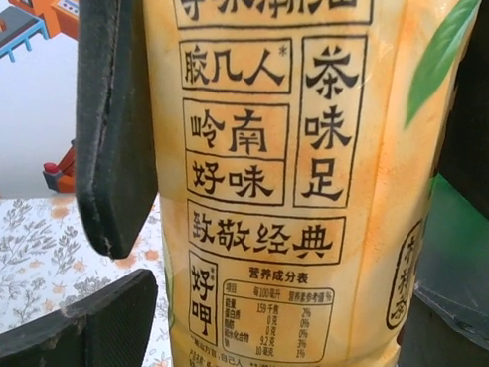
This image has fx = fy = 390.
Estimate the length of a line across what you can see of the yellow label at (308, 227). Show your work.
Actual size ≈ 4.9 cm
Edge pixels: (163, 227), (423, 227)
Size in the image = 423 - 163 = 260 px
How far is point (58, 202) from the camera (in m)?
0.679
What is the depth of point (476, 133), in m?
0.072
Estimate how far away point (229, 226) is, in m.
0.064
